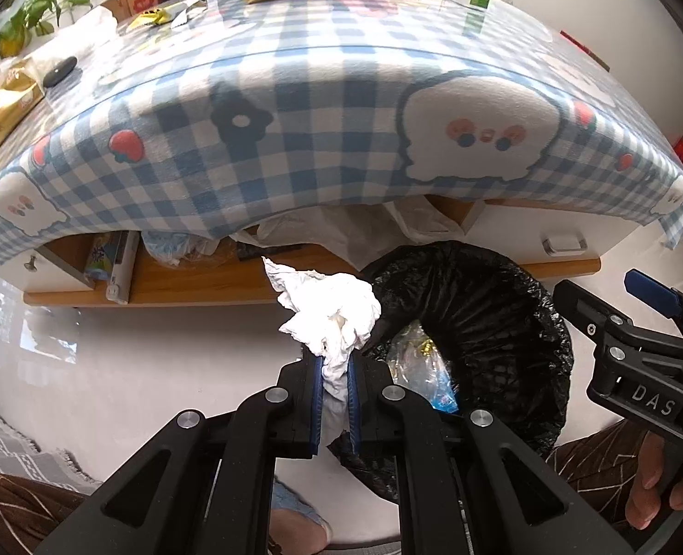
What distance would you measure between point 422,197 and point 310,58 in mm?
229

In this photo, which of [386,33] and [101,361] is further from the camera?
[101,361]

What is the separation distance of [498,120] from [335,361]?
5.53 inches

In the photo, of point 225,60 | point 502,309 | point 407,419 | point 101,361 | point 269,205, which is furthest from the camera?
point 101,361

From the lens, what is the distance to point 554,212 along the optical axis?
0.26m

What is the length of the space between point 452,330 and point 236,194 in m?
0.40

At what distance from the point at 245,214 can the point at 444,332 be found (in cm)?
39.0

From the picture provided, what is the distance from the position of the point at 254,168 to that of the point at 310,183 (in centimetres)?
3.5

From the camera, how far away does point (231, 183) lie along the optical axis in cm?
14.5

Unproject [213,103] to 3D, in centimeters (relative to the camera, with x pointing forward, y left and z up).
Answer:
(9.9, 5.6, 7.7)

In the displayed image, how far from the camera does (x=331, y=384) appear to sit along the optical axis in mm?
98

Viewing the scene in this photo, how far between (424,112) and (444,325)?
1.244 ft

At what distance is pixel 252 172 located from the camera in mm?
142

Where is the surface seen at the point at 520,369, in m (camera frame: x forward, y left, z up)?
(0.297, -0.231, -0.118)

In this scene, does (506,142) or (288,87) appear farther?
(506,142)

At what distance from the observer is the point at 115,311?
0.50 m

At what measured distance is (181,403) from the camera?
441 millimetres

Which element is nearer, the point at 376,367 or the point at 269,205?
the point at 376,367

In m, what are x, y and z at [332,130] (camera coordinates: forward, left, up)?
(0.123, 0.004, 0.071)

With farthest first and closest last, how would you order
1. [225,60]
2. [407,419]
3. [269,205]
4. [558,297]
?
1. [269,205]
2. [558,297]
3. [225,60]
4. [407,419]

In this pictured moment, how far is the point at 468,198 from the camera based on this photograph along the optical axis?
0.616ft

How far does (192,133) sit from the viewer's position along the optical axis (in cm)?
10.9

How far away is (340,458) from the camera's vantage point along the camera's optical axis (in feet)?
0.68
